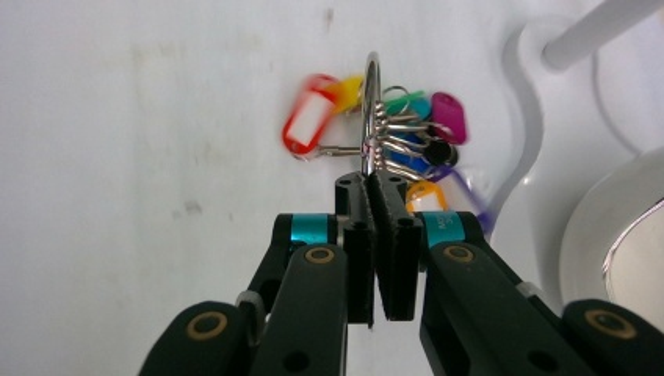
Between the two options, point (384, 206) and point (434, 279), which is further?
point (384, 206)

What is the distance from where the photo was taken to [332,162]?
201 mm

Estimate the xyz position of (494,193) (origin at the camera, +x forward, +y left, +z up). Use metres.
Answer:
(0.208, -0.100, -0.004)

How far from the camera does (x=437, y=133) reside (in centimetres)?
19.1

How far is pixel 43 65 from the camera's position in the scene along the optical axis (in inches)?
7.52

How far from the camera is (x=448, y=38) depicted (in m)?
0.223

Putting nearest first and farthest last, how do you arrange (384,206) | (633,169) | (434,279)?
(434,279)
(384,206)
(633,169)

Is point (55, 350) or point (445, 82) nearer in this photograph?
point (55, 350)

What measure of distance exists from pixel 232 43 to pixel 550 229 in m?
0.219

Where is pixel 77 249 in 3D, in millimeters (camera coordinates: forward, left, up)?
(177, 133, -33)

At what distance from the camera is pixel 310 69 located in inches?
8.21

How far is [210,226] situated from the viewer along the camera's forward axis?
18.7cm

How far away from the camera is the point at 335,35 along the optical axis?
0.705 feet

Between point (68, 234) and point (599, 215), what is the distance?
0.259m

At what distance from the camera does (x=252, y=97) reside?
20.2 cm

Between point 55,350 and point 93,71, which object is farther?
point 93,71

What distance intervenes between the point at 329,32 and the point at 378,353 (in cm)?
19.3

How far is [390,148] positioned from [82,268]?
0.174 m

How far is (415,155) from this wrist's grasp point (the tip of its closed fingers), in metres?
0.088

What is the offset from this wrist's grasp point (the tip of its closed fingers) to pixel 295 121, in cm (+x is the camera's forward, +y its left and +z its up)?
(7.5, 2.9, 4.3)

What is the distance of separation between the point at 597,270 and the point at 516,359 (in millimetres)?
126

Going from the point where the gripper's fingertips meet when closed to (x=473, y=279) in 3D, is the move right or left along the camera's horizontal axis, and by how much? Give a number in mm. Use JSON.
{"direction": "right", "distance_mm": 17}

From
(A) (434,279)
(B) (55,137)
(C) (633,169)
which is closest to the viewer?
(A) (434,279)

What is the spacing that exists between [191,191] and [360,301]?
0.457 feet

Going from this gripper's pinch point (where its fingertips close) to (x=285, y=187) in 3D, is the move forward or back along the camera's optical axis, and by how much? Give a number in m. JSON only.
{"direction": "forward", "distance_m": 0.083}

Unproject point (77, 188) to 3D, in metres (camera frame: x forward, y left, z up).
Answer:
(0.182, 0.137, -0.001)

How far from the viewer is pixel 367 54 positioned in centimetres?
21.5
